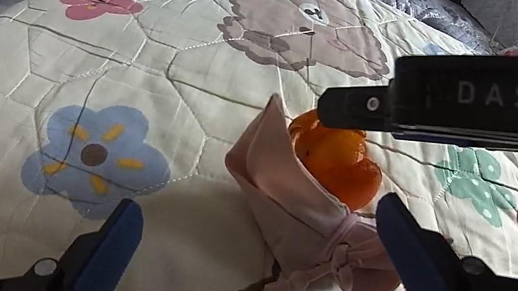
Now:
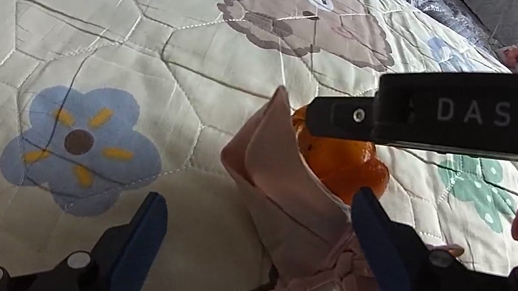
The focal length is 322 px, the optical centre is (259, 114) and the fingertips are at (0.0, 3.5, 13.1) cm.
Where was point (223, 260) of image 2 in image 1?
[228, 256]
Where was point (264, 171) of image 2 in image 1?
[264, 174]
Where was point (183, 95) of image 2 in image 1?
[188, 110]
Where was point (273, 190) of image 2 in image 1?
[273, 191]
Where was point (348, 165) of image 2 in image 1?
[341, 166]
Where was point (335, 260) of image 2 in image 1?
[331, 253]
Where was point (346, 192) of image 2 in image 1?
[341, 191]
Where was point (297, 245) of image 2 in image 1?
[297, 241]
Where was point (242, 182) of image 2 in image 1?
[246, 184]
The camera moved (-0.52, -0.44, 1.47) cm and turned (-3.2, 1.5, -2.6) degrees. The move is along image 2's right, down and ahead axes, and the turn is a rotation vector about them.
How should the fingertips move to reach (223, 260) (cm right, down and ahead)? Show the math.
Same point in image 1: (228, 256)
Lens distortion: noticeable, but triangulation still works here
Without the rotation = (228, 256) rotated by (3.2, -1.5, 2.6) degrees = (214, 234)
Disparity in y = 234 - 260 = -26 px
Pixels from centre = 234 - 114 = 120 px
Depth = (focal length * move down - pixels from centre * move ahead) / disparity = (322 * (-0.44) - 120 * 1.47) / (-26) = (-141.68 - 176.4) / (-26) = -318.08 / (-26) = 12.2 cm
Right of the camera ~ -1.5 cm
Down from the camera ~ 6.0 cm
Offset = (right, down, depth) - fingertips = (-1.5, 6.0, 12.2) - (0.0, 3.5, 13.1) = (-1.5, 2.5, -0.9) cm
If I closed now, would that point be between the fingertips? no
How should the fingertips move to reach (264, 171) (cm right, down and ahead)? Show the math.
Same point in image 1: (264, 174)
Lens distortion: too large to triangulate
Depth by eye ~ 12.1 cm
Right of the camera = (x - centre x) * depth / focal length = (264 - 259) * 12.1 / 322 = 0.2 cm
Down from the camera = (y - centre y) * depth / focal length = (171 - 114) * 12.1 / 322 = 2.1 cm
Offset = (right, down, depth) - fingertips = (0.2, 2.1, 12.1) - (0.0, 3.5, 13.1) = (0.2, -1.4, -1.0) cm
If I closed now, would that point be between the fingertips? maybe
